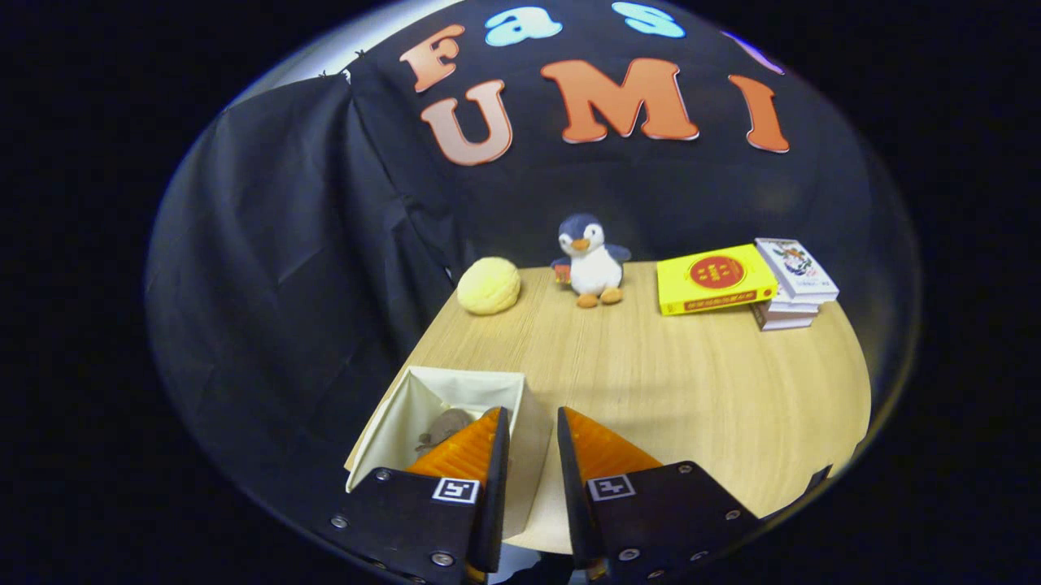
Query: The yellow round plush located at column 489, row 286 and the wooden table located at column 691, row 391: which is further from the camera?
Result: The yellow round plush.
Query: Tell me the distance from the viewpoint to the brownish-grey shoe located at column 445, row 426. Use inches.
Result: Approx. 14.5 in.
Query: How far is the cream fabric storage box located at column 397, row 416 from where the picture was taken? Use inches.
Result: Approx. 12.6 in.
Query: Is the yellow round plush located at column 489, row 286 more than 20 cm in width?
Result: No.
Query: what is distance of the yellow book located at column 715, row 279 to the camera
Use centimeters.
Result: Approx. 47.3 cm.
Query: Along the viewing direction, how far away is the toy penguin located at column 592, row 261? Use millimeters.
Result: Approx. 586 mm.
